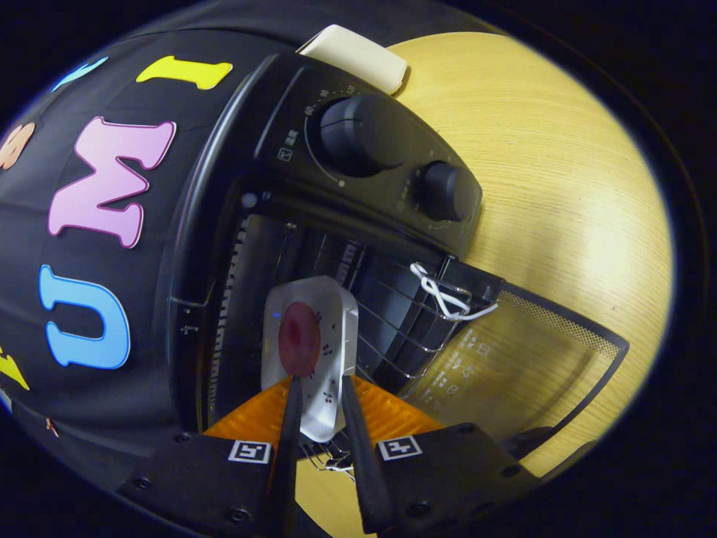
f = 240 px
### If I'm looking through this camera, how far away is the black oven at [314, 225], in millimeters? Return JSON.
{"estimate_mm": 93}

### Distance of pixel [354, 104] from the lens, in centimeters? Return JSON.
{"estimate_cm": 6.9}

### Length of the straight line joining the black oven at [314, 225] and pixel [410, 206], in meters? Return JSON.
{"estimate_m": 0.051}

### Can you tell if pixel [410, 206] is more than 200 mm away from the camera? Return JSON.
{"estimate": false}

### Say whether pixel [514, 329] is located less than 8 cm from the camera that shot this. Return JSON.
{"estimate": false}

